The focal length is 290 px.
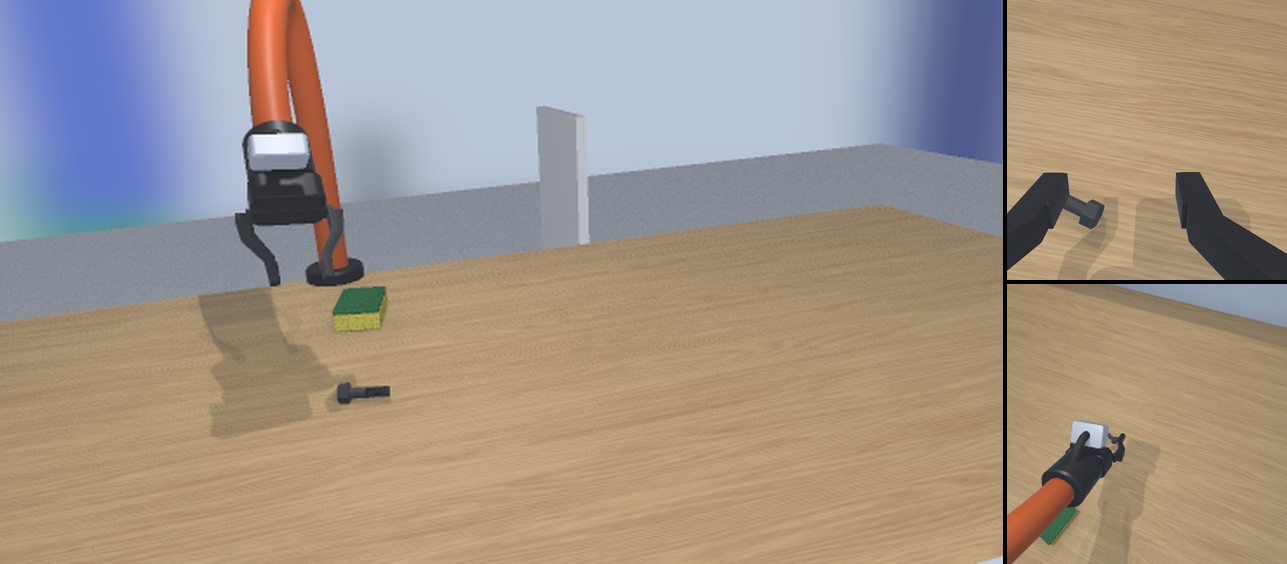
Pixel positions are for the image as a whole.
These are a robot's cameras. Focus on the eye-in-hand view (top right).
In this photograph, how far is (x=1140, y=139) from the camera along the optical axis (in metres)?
0.280

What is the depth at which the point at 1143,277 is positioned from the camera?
0.217 metres

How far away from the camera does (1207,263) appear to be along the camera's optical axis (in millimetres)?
227

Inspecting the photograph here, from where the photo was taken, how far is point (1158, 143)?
0.917 ft

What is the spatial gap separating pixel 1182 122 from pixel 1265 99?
103mm

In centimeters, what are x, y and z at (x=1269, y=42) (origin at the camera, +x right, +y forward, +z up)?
(15.8, 37.4, 12.6)

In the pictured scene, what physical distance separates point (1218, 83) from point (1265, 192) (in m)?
0.131

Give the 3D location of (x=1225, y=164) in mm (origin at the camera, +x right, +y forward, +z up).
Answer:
(75, 274, -23)

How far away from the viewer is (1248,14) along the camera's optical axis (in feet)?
1.316

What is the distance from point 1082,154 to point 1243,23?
0.283 metres

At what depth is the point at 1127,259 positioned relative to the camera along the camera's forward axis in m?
0.223

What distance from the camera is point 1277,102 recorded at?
321 millimetres

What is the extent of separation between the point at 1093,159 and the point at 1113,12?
216mm

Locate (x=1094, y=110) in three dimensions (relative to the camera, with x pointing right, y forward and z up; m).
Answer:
(-0.053, 0.293, 0.030)

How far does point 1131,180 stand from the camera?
0.843 ft

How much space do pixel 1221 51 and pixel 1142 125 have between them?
0.151 m

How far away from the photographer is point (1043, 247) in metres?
0.222
